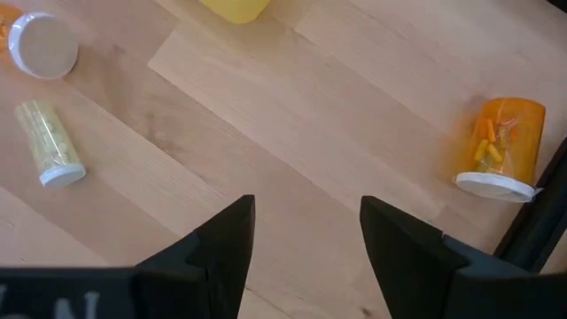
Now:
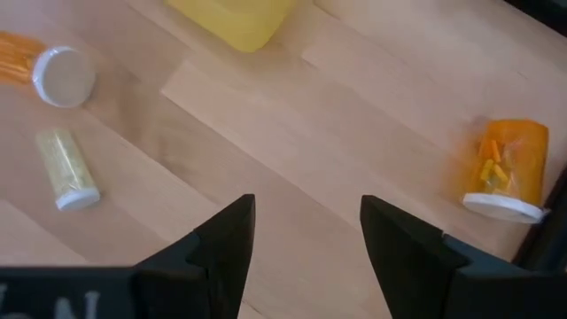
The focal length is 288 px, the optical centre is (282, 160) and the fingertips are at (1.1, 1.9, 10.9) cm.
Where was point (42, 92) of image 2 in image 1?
[20, 61]
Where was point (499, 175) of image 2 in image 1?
[493, 154]
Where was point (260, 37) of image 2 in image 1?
[254, 7]
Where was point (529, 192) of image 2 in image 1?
[523, 172]
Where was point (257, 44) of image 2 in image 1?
[250, 15]
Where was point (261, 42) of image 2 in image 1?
[255, 13]
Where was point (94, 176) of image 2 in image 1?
[79, 152]
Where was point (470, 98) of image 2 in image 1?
[469, 78]
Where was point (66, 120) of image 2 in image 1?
[48, 94]
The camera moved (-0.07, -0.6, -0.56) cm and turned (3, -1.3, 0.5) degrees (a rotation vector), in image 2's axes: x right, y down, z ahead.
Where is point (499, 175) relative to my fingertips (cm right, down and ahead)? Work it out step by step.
Match in image 1: (493, 154)
Lens distortion: small
With the camera's turn undone = (493, 154) rotated by (-3, 1.3, -0.5) degrees = (503, 167)
Disparity in y = 167 − 175 = -8 px, too small to triangulate
Depth ≈ 21.1 cm
Right of the camera ≈ 16.1 cm
Down from the camera ≈ 1.1 cm
From the fingertips = (right, down, depth) − fingertips = (16.1, 1.1, 21.1) − (1.1, 1.9, 10.9) = (15.0, -0.8, 10.2) cm
Between the fingers? no
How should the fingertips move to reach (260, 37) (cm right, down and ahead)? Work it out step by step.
Match in image 1: (254, 7)
Lens distortion: small
With the camera's turn undone = (254, 7) rotated by (-3, 1.3, -0.5) degrees = (260, 26)
Disparity in y = 26 − 37 = -11 px
Pixels from centre = 26 − 160 = -134 px
Depth = (focal length × move down − pixels from centre × move ahead) ÷ disparity = (288 × (-0.6) − (-134) × (-0.56)) ÷ (-11) = (-172.8 − 75.04) ÷ (-11) = -247.84 ÷ (-11) = 22.5 cm
Right of the camera = (x − centre x) × depth ÷ focal length = (260 − 282) × 22.5 ÷ 288 = -1.7 cm
Down from the camera = (y − centre y) × depth ÷ focal length = (37 − 160) × 22.5 ÷ 288 = -9.6 cm
From the fingertips = (right, down, depth) − fingertips = (-1.7, -9.6, 22.5) − (1.1, 1.9, 10.9) = (-2.8, -11.5, 11.6) cm
Between the fingers? no
